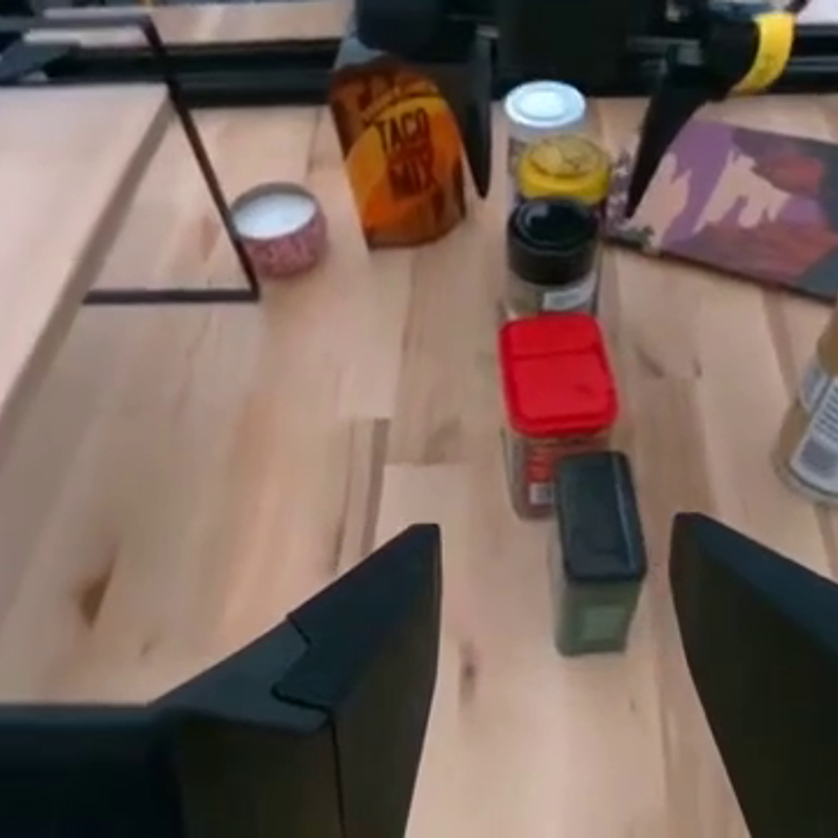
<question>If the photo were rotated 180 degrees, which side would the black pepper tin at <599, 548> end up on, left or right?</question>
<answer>Left.</answer>
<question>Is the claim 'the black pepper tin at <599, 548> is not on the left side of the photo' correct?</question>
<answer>Yes.</answer>
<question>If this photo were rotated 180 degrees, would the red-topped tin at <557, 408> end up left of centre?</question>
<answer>Yes.</answer>
